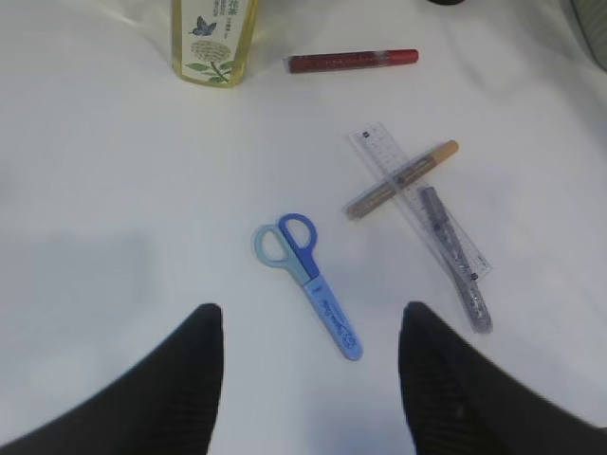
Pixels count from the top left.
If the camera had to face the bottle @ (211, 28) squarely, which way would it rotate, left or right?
Left
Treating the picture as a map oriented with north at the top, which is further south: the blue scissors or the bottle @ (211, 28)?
The blue scissors
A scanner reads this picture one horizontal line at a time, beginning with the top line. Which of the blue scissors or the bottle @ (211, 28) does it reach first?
The bottle
